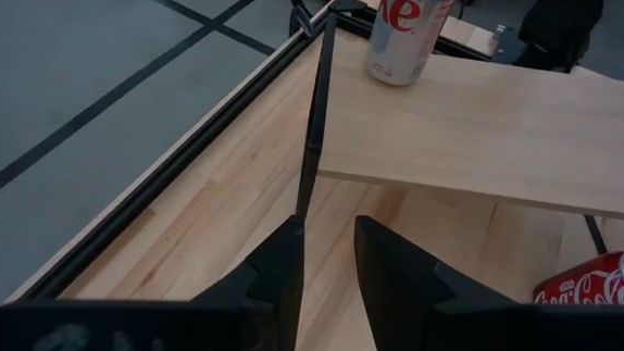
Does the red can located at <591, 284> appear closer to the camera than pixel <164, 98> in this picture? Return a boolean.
True

